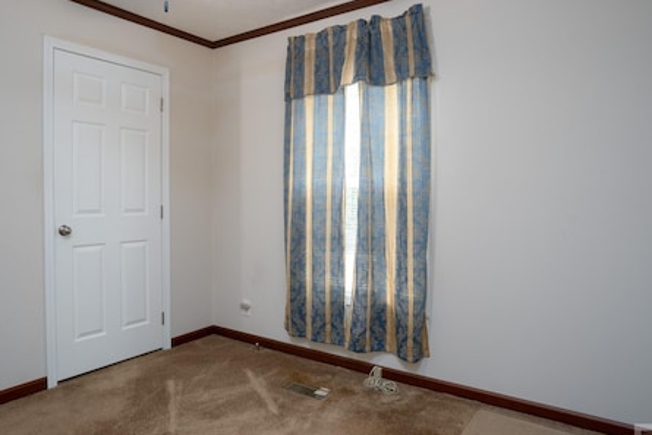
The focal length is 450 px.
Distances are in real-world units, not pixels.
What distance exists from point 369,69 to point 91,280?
2306 millimetres

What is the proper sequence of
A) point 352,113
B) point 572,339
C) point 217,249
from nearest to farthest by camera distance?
point 572,339 → point 352,113 → point 217,249

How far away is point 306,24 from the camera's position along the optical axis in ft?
10.4

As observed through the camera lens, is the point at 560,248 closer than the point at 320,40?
Yes

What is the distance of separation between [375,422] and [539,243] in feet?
4.20

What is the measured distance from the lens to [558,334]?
7.83ft

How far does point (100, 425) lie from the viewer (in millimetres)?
2327

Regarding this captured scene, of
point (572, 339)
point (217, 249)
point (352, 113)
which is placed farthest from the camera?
point (217, 249)

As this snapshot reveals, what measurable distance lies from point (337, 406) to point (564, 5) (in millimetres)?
2476

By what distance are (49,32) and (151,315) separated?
2.04m

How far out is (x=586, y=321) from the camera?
2.31 metres

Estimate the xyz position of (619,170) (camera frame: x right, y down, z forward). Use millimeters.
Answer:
(1421, -232, 2188)

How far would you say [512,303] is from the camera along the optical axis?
2.50 metres

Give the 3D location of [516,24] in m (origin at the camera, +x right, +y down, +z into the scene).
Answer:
(1.04, -1.07, 2.42)

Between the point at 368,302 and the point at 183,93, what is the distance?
2.20m

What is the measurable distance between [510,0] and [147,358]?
332 centimetres

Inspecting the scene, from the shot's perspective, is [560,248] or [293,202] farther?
[293,202]

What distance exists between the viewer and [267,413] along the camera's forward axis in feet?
8.09

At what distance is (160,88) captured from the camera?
3.32m

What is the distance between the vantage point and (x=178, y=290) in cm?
355

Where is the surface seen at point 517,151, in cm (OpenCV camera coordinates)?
(105, -36, 244)

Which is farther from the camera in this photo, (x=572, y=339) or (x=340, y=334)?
(x=340, y=334)

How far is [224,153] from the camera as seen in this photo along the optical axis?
3.73 metres
